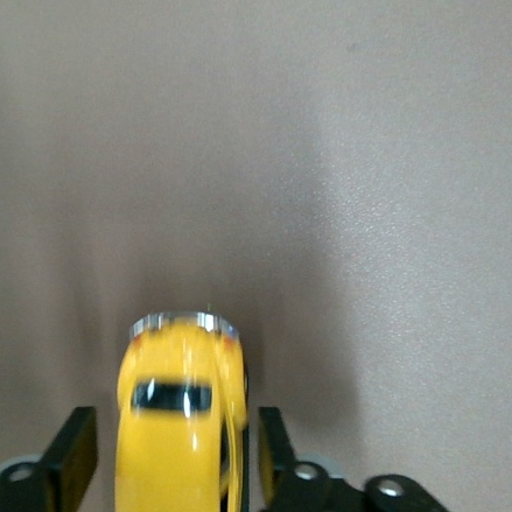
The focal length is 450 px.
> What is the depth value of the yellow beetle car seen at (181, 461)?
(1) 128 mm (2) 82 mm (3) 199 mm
1
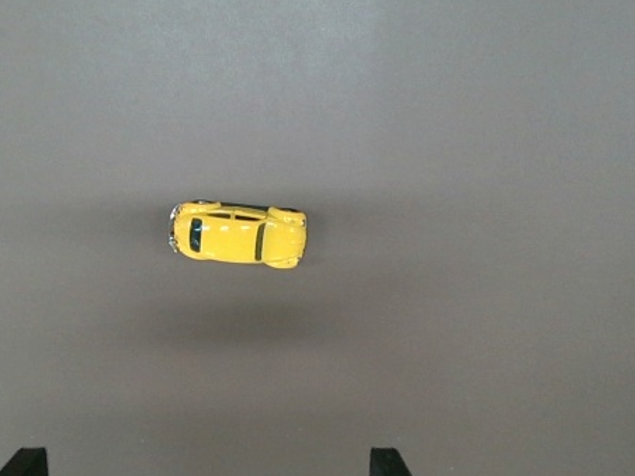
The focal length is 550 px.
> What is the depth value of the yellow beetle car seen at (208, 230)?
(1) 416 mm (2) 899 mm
1
